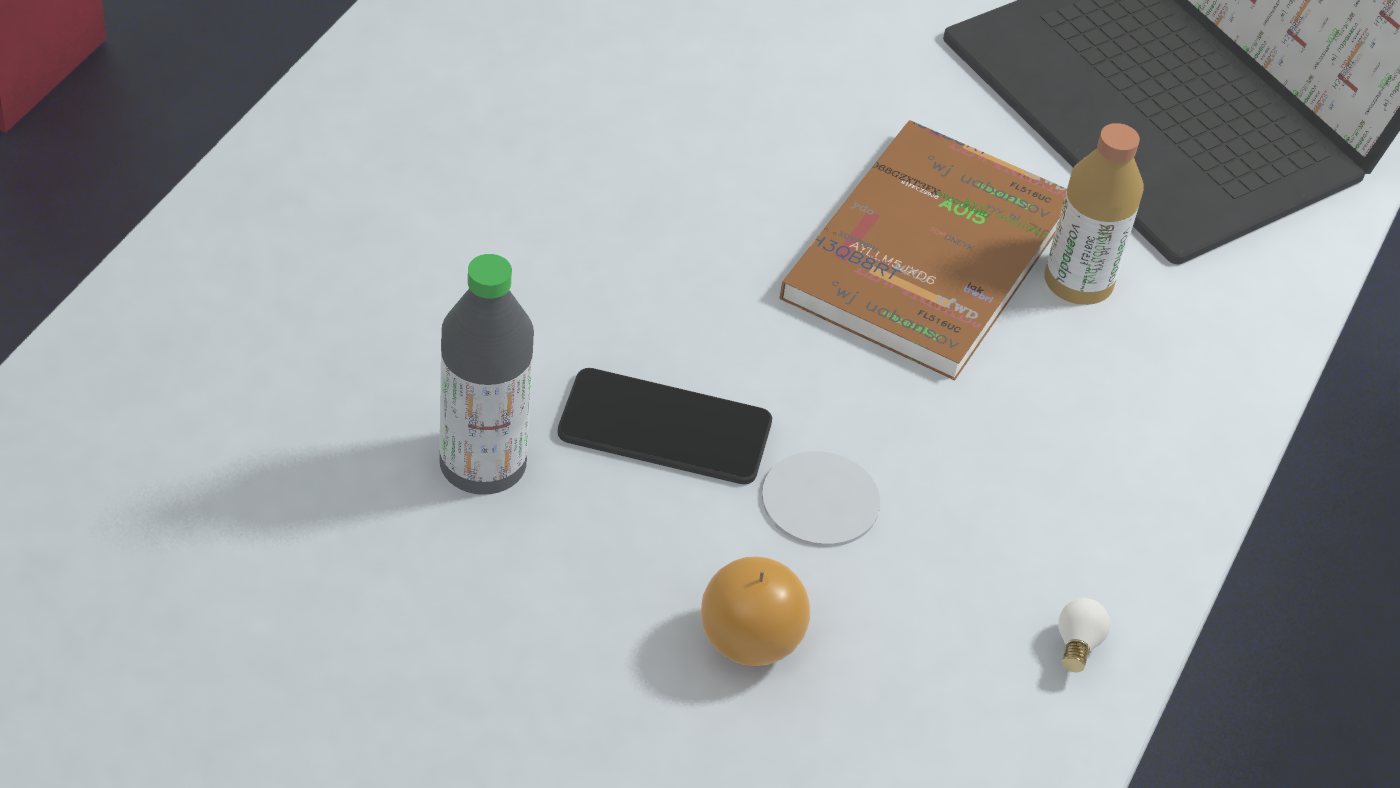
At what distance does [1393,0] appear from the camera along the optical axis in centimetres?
212.2

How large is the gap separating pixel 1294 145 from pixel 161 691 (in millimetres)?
1069

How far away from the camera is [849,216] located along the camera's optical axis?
2.051m

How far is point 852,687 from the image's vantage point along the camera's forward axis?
1769 millimetres

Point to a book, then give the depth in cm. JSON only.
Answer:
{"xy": [927, 249], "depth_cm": 203.4}

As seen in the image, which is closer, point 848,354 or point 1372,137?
point 848,354

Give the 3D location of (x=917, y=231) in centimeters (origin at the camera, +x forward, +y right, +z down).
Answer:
(204.7, 17.6, -13.2)

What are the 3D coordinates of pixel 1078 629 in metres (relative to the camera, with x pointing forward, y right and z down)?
(1.782, 0.267, 0.166)

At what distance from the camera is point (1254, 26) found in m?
2.224

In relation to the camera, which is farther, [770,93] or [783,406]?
[770,93]

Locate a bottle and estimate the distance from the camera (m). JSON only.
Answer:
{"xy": [485, 382], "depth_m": 1.761}

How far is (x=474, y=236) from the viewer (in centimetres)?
202.8

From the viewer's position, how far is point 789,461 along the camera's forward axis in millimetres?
1895

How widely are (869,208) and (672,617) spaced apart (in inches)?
17.20

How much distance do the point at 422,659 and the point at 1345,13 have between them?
98.7 cm

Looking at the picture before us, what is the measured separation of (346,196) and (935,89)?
1.718 feet

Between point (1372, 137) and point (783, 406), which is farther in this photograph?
point (1372, 137)

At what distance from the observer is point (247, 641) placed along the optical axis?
5.742 ft

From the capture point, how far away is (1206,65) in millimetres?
2227
